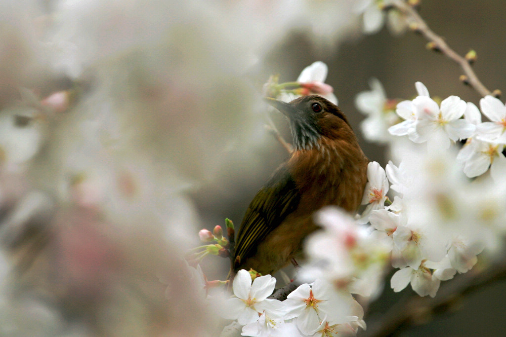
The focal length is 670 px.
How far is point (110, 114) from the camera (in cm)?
30.2
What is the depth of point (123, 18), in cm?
30.9
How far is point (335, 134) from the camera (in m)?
0.557
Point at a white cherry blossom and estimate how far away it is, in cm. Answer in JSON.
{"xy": [252, 299], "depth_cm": 40.2}
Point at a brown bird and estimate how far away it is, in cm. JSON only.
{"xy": [302, 184], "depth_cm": 52.1}
